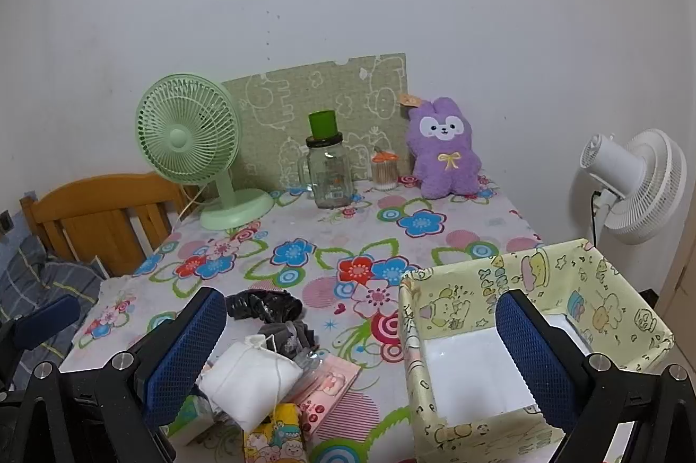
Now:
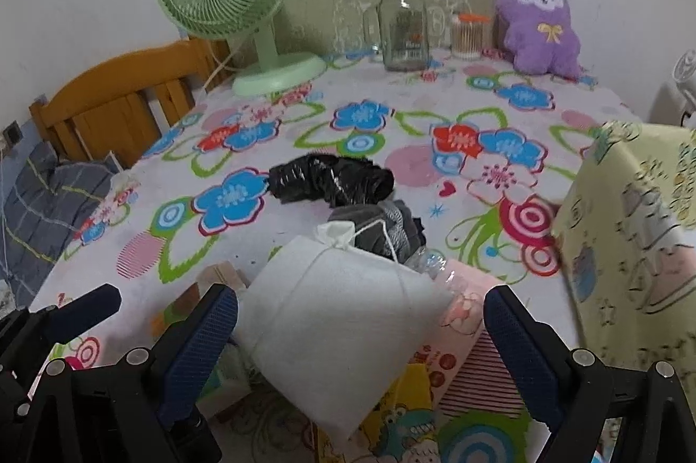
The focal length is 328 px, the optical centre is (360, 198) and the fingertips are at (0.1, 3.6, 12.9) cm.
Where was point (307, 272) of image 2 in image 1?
[239, 360]
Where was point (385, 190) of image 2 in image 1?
[295, 313]
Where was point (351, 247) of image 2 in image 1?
[262, 347]
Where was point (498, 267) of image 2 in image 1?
[362, 358]
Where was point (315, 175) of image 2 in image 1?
[252, 303]
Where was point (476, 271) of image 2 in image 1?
[345, 361]
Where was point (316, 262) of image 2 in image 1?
[243, 355]
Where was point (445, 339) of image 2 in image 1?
[319, 397]
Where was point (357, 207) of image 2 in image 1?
[275, 325]
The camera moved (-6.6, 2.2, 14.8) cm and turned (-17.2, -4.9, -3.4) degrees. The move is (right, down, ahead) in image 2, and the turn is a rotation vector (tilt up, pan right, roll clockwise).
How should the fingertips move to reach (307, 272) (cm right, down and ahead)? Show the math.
Same point in image 1: (239, 360)
Lens distortion: too large to triangulate
Depth by eye ≈ 13.9 cm
Right of the camera = (x - centre x) × depth / focal length = (307 - 360) × 13.9 / 328 = -2.2 cm
Down from the camera = (y - centre y) × depth / focal length = (272 - 198) × 13.9 / 328 = 3.1 cm
From the fingertips = (right, down, depth) - fingertips = (-2.2, 3.1, 13.9) - (0.1, 3.6, 12.9) = (-2.3, -0.5, 1.0) cm
Would the fingertips close on that exact spot? maybe
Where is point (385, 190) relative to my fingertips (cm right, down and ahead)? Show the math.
Same point in image 1: (295, 313)
Lens distortion: too large to triangulate
Depth by eye ≈ 24.2 cm
Right of the camera = (x - centre x) × depth / focal length = (385 - 360) × 24.2 / 328 = 1.8 cm
Down from the camera = (y - centre y) × depth / focal length = (190 - 198) × 24.2 / 328 = -0.6 cm
From the fingertips = (right, down, depth) - fingertips = (1.8, -0.6, 24.2) - (0.1, 3.6, 12.9) = (1.7, -4.2, 11.3) cm
Would the fingertips close on that exact spot? no
